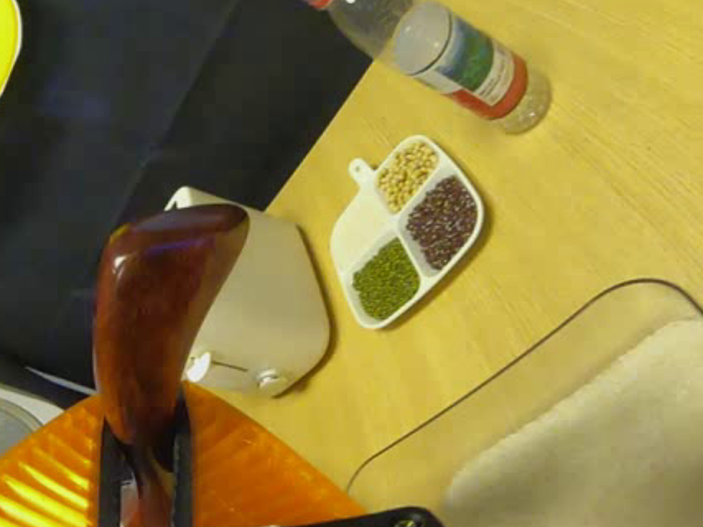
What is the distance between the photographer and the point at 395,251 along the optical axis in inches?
19.55

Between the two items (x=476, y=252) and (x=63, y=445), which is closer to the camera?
(x=63, y=445)

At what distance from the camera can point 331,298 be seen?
57.4cm

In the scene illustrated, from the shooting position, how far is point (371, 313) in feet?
1.616

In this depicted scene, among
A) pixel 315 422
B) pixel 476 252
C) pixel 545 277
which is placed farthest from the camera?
pixel 315 422

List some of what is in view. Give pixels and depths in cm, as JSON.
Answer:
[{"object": "wooden spoon", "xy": [153, 338], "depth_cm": 9.7}]

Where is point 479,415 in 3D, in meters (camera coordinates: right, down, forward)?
(0.103, 0.126, 0.371)

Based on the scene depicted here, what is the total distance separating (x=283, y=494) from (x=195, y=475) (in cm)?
1.9

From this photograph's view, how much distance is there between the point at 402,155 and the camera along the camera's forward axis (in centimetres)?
53.1

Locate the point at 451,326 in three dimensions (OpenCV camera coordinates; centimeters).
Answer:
(8.6, 6.0, 43.7)

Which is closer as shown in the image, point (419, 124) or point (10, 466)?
point (10, 466)

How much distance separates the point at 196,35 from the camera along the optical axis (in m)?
0.670

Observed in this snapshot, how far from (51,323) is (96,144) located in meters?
0.490

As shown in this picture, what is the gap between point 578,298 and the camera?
34.6 cm

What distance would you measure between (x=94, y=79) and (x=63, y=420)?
73.5cm

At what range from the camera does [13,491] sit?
0.081 metres

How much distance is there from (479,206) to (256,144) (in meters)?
0.492

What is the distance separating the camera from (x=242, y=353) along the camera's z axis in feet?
1.535
